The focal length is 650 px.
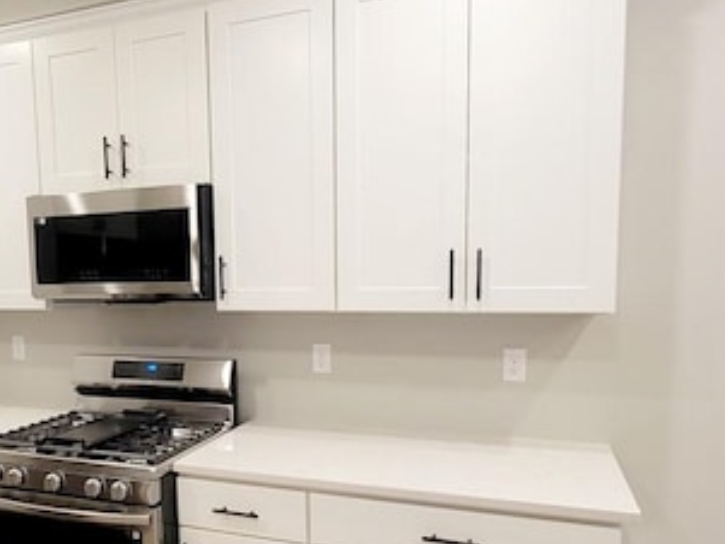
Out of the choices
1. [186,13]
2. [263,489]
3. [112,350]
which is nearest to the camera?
[263,489]

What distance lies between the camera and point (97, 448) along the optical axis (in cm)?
217

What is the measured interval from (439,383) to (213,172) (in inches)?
44.8

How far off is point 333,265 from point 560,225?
0.72 meters

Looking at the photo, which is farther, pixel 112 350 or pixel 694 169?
pixel 112 350

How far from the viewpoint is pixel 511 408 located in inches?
94.2

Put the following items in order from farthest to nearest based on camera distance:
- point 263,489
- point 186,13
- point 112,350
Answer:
1. point 112,350
2. point 186,13
3. point 263,489

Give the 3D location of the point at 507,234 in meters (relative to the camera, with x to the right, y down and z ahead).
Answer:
(0.43, -0.11, 2.12)

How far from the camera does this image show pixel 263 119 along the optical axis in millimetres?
2313

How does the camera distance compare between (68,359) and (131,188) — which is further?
(68,359)

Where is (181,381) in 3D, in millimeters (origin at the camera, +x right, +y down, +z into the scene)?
(-756, 458, 2612)

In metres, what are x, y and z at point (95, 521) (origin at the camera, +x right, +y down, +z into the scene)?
(-0.88, 0.82, 2.00)

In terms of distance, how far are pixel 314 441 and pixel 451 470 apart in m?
0.56

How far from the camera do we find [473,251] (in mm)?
2144

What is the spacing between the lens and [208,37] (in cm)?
235

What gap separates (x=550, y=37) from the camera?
6.83 ft

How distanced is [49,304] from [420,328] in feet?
5.14

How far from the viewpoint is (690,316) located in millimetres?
2305

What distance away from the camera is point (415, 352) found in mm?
2474

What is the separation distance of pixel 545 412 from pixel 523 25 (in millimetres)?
1269

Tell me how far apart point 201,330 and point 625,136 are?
67.9 inches

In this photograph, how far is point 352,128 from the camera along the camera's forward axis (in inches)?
88.0
